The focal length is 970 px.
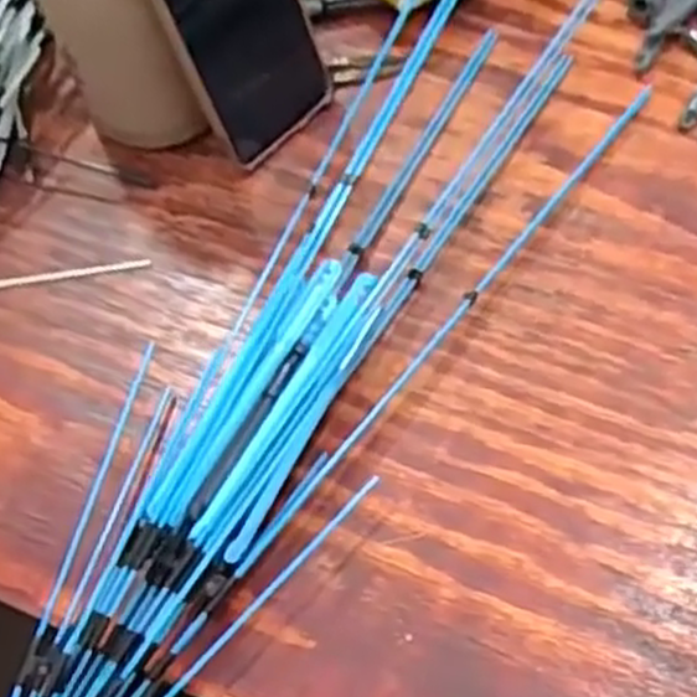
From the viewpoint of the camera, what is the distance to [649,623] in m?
0.40

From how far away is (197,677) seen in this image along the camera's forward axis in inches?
16.00

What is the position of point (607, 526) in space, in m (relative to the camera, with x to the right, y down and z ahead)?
(0.118, 0.081, 0.428)

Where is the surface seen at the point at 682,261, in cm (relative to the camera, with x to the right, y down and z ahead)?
(17.3, -4.4, 50.0)

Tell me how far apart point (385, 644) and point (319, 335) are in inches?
5.67

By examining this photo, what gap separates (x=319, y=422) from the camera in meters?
0.47

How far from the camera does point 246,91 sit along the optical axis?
21.12 inches

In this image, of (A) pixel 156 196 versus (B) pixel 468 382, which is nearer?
(B) pixel 468 382

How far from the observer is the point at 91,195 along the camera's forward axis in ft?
1.85

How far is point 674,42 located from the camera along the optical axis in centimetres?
57.7

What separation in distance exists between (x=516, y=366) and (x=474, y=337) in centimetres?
2.8

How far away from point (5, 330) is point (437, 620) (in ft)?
0.88

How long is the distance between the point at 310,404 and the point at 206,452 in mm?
55

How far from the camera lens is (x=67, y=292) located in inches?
20.96

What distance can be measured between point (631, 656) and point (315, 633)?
0.14m

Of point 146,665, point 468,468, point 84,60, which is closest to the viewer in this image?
point 146,665

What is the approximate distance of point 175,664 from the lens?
0.41 meters

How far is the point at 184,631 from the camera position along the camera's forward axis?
0.41 metres

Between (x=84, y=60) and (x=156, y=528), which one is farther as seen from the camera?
(x=84, y=60)

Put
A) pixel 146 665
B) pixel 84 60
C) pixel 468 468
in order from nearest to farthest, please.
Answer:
pixel 146 665
pixel 468 468
pixel 84 60

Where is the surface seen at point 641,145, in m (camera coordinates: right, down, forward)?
(0.162, -0.109, 0.542)

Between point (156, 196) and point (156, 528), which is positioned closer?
point (156, 528)
